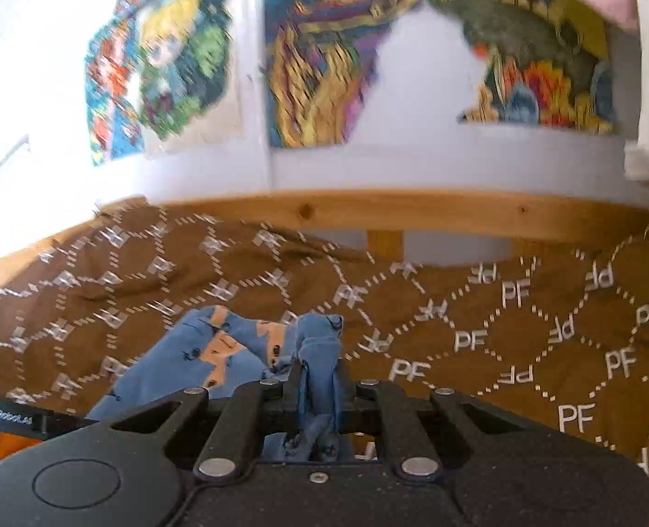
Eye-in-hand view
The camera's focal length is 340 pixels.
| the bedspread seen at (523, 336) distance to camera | 0.29 m |
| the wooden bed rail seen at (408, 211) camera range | 0.43 m |
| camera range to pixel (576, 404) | 0.20 m |
